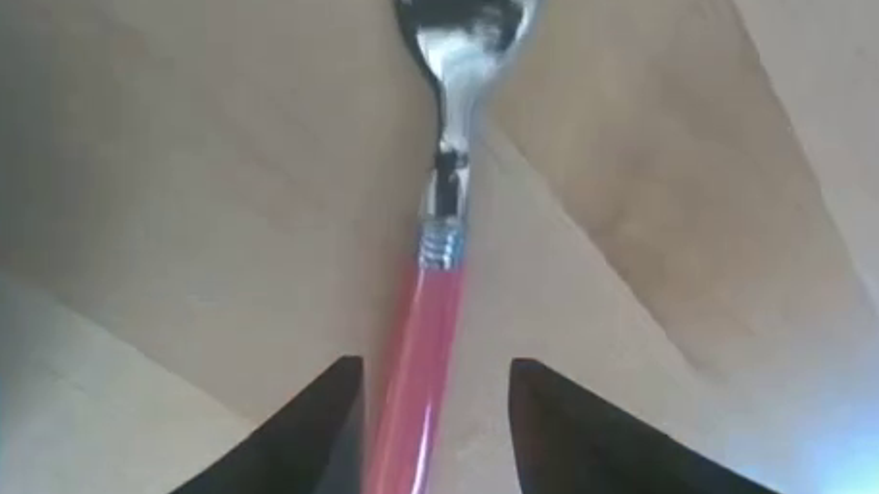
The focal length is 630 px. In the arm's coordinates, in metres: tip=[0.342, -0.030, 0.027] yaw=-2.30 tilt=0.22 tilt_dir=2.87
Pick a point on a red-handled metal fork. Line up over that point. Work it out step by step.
Red-handled metal fork: at (431, 248)
Spot straight below the gripper: (420, 287)
Offset right in the image ≈ 0.002 m
Offset up in the image ≈ 0.010 m
Image right, in the arm's axes = (cos(yaw), sin(yaw)) = (cos(-2.30), sin(-2.30)) = (-0.666, -0.746)
Image up, in the arm's axes = (-sin(yaw), cos(yaw)) = (0.746, -0.666)
Move = offset right · image right + offset up · image up = 0.002 · (-0.666, -0.746) + 0.010 · (0.746, -0.666) = (0.006, -0.008) m
Goal = tip + move = (0.342, -0.030) + (0.006, -0.008) = (0.348, -0.038) m
Length of the move = √(0.006² + (-0.008)²) = 0.010 m
Already lined up (within 0.02 m)? 0.010 < 0.02, so yes
